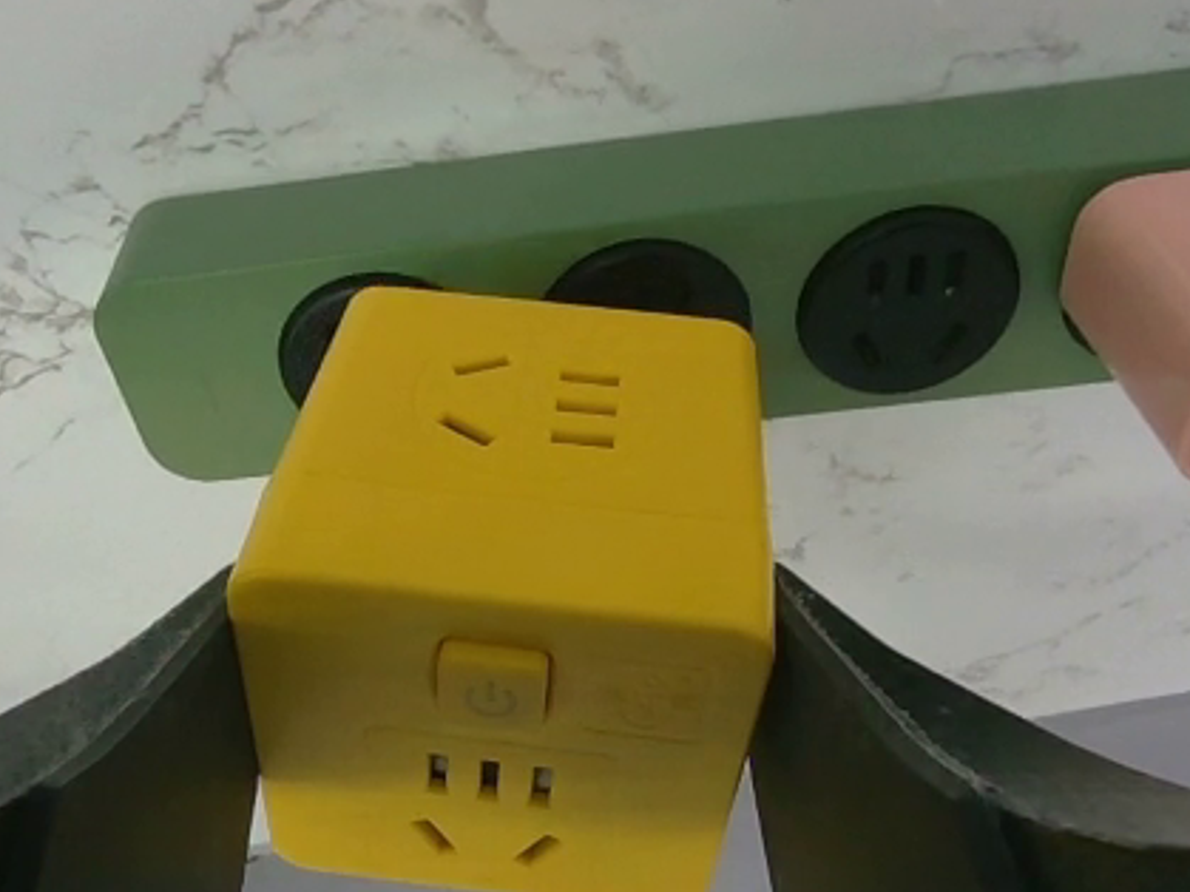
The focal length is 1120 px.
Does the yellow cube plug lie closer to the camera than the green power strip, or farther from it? closer
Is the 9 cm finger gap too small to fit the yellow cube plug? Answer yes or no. no
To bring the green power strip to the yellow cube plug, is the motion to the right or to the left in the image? right
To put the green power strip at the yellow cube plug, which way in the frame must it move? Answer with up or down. down
